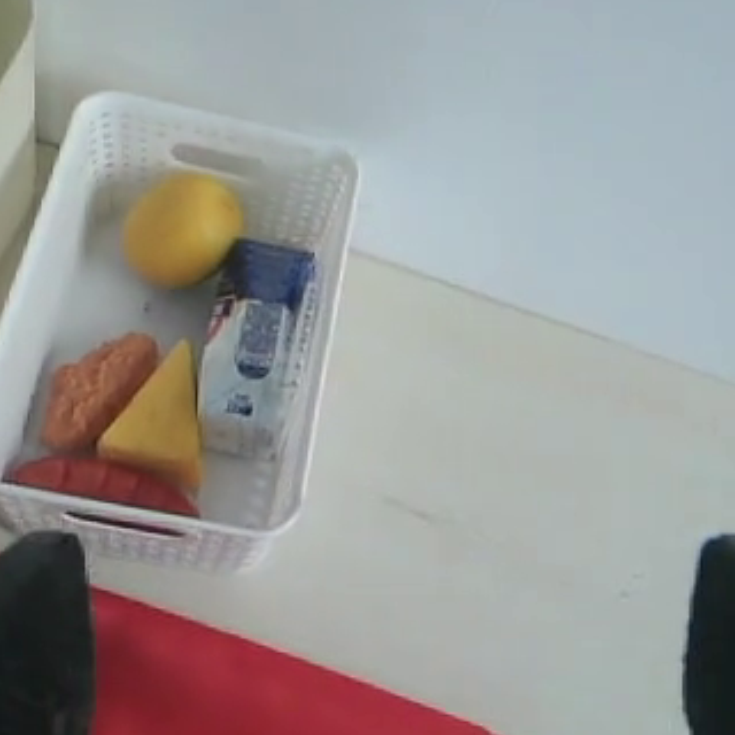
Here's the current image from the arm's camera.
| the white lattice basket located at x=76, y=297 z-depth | 60cm |
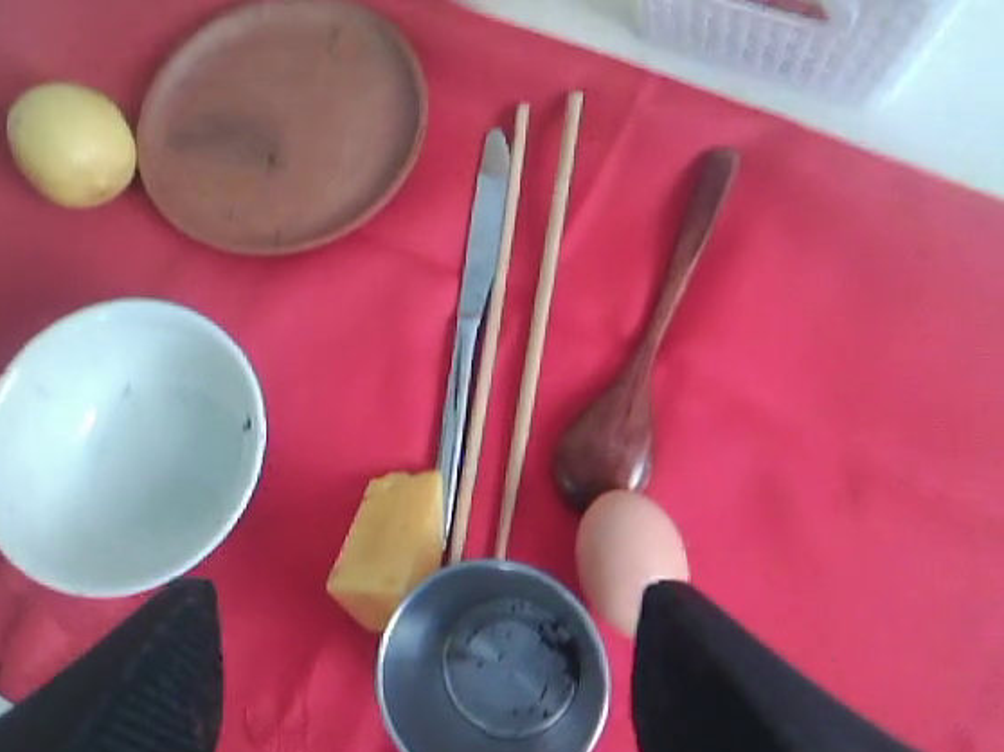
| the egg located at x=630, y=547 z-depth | 34cm |
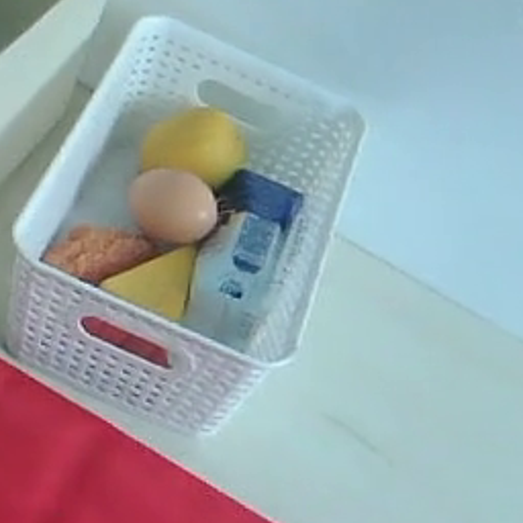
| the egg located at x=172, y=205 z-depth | 57cm |
